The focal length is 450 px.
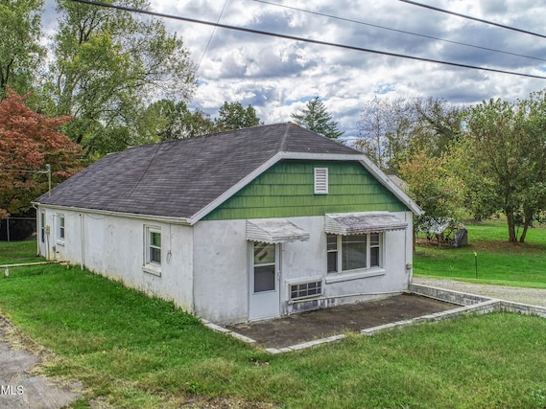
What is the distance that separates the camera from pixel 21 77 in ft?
84.1

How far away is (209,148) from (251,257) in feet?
13.9

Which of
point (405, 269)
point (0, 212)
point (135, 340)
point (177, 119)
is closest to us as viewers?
point (135, 340)

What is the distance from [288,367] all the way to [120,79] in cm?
2427

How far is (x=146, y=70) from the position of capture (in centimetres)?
2944

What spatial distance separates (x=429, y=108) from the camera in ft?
157

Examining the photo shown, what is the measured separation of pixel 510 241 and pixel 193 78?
77.4 feet

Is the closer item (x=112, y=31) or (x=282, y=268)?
(x=282, y=268)

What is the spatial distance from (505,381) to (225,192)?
5.97 m

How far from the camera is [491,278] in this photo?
18.6m

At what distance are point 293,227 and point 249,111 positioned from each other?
1863 inches

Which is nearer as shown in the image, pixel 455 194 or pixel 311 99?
pixel 455 194

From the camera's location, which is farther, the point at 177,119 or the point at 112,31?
the point at 177,119

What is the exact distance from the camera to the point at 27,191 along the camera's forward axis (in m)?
20.4

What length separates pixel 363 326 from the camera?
9.73 m

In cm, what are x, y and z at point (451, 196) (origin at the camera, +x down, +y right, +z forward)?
(-36, 836, 2109)

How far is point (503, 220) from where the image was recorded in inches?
1814

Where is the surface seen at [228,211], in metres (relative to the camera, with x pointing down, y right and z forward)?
(0.14, -0.94, 9.72)

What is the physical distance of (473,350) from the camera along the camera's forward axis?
744cm

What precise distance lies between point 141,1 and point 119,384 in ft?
91.9

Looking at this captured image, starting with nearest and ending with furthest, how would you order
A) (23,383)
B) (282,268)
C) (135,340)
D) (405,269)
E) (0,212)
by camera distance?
(23,383)
(135,340)
(282,268)
(405,269)
(0,212)

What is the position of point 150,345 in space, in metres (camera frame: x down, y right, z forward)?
(2.37, -2.06, 7.64)

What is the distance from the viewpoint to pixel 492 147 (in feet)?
92.1
